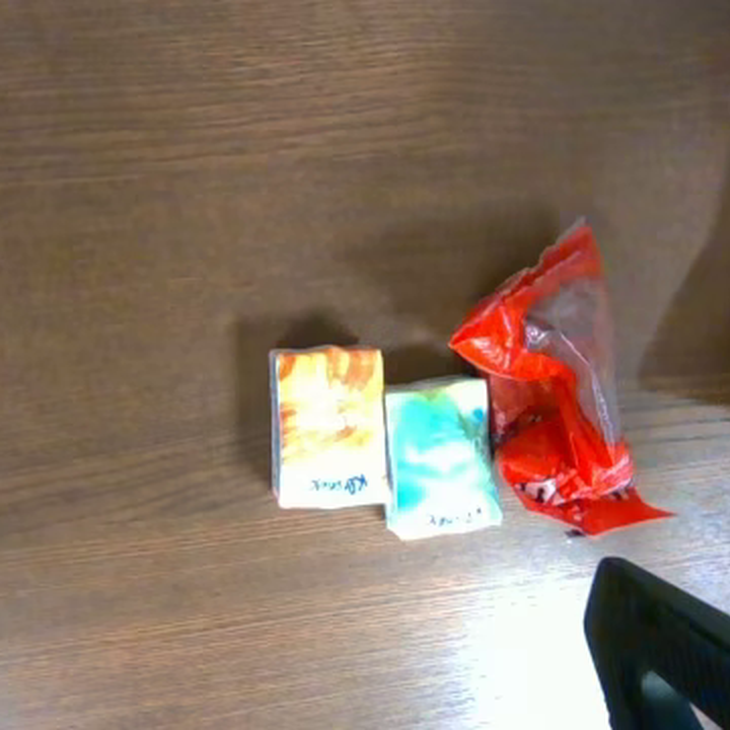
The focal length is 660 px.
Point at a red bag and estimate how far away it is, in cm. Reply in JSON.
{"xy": [536, 337], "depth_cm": 31.8}
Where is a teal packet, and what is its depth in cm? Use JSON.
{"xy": [436, 408], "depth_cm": 31.6}
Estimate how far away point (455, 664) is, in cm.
35.4
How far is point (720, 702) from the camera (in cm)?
6.8
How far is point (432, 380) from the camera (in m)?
0.341
